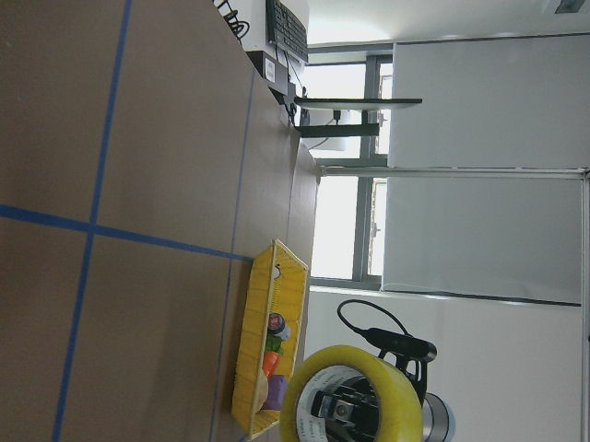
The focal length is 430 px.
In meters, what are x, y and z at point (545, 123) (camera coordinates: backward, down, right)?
(-2.677, -0.622, 1.569)

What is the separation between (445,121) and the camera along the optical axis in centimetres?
283.5

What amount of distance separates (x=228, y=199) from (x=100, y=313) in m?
0.36

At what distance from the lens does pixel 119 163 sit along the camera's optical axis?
18.88 inches

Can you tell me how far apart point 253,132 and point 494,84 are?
2464 millimetres

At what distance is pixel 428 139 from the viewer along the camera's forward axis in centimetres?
284.6

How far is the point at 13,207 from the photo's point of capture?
0.35 metres

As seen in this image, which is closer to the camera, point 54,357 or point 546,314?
point 54,357

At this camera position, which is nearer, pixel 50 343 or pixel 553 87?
pixel 50 343

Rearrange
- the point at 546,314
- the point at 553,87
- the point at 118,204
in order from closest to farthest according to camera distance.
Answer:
the point at 118,204
the point at 546,314
the point at 553,87

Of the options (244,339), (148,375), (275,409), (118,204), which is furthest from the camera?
(275,409)

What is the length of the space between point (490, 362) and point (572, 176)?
147.1 cm

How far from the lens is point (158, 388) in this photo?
586 mm

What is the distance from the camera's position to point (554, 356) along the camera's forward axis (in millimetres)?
2424

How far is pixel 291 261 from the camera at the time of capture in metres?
1.04

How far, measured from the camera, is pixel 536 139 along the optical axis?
8.781 feet

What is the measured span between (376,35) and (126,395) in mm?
2975

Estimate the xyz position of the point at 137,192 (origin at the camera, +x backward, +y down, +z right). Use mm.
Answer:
(-517, -36, -190)

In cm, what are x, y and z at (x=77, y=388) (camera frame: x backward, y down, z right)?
(-43.5, 16.9, -22.1)

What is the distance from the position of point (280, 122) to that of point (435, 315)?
6.400 ft

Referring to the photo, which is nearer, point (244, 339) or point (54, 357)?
point (54, 357)

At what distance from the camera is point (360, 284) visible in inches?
113.13

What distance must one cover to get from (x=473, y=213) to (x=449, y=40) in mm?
1211
